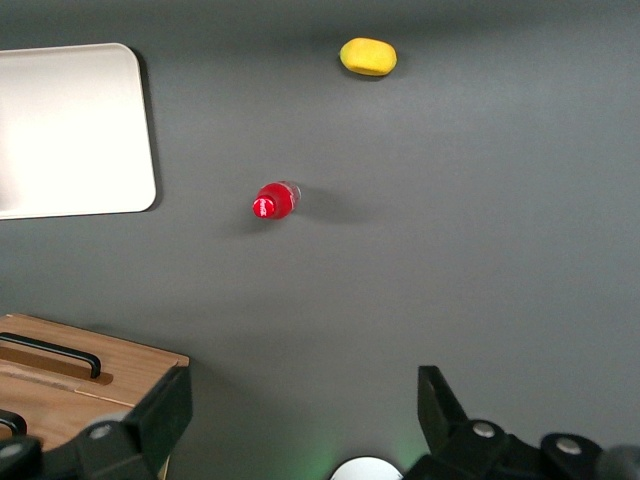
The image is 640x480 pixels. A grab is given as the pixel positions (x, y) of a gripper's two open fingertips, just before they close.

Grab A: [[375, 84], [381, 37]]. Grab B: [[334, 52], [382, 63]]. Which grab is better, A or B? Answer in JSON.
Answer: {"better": "A", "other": "finger_hits_object"}

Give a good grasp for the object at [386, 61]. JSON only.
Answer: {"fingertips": [[339, 51], [394, 70]]}

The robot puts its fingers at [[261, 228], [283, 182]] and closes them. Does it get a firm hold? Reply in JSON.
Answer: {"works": true}

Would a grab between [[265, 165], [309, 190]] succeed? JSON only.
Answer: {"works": false, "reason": "misses"}

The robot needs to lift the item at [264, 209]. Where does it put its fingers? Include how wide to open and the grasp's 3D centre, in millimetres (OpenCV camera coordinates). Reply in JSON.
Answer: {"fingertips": [[250, 189], [292, 217]], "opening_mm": 66, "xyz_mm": [-69, -49, 505]}

